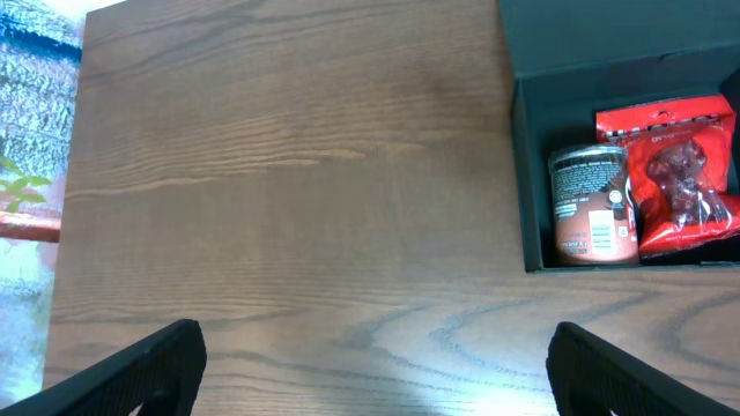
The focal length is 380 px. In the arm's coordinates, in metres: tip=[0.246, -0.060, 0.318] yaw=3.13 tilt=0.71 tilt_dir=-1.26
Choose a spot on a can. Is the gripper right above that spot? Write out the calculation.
Can: pixel (592, 198)
Spot straight below the gripper: (450, 299)
Error right in the image ≈ 0.128 m
Error up in the image ≈ 0.088 m
Image right, in the arm's axes = (cos(yaw), sin(yaw)) = (cos(3.13), sin(3.13)) = (-1.000, 0.012)
Image up, in the arm's axes = (-sin(yaw), cos(yaw)) = (-0.012, -1.000)
Move = error right × image right + error up × image up = 0.128 × (-1.000, 0.012) + 0.088 × (-0.012, -1.000) = (-0.129, -0.086) m
Goal = tip + move = (0.246, -0.060) + (-0.129, -0.086) = (0.117, -0.146) m
Length of the move = √((-0.129)² + (-0.086)²) = 0.155 m
Lined up (within 0.02 m)? 0.155 ≥ 0.02, so no
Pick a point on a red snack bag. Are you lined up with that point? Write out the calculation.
Red snack bag: pixel (674, 133)
Spot straight below the gripper: (450, 299)
Error right in the image ≈ 0.209 m
Error up in the image ≈ 0.150 m
Image right, in the arm's axes = (cos(yaw), sin(yaw)) = (cos(3.13), sin(3.13)) = (-1.000, 0.012)
Image up, in the arm's axes = (-sin(yaw), cos(yaw)) = (-0.012, -1.000)
Move = error right × image right + error up × image up = 0.209 × (-1.000, 0.012) + 0.150 × (-0.012, -1.000) = (-0.211, -0.147) m
Goal = tip + move = (0.246, -0.060) + (-0.211, -0.147) = (0.035, -0.207) m
Length of the move = √((-0.211)² + (-0.147)²) = 0.257 m
Lined up (within 0.02 m)? 0.257 ≥ 0.02, so no
